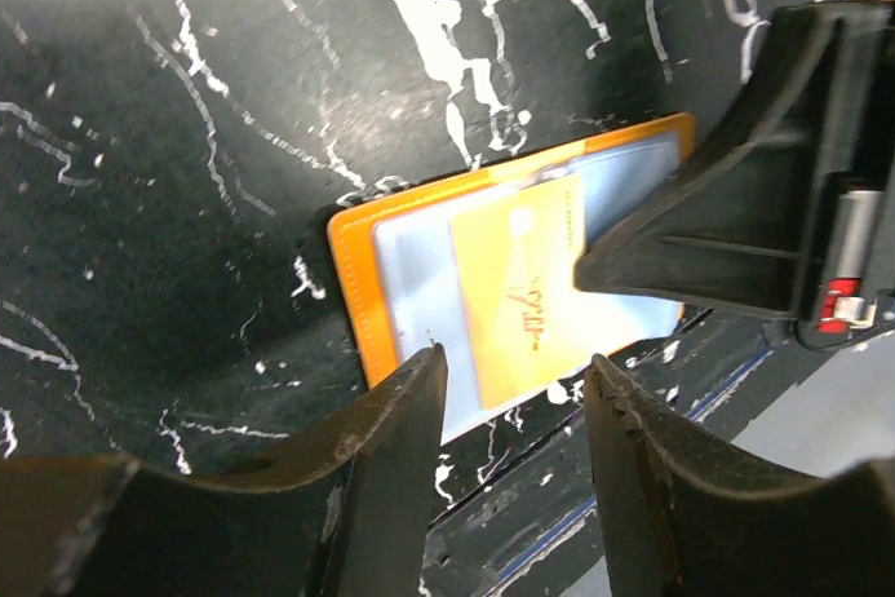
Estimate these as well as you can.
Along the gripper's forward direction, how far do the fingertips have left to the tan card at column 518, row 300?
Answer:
Along where the gripper points, the separation between its tips and the tan card at column 518, row 300 is 5.3cm.
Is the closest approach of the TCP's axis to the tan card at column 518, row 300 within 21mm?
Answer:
Nope
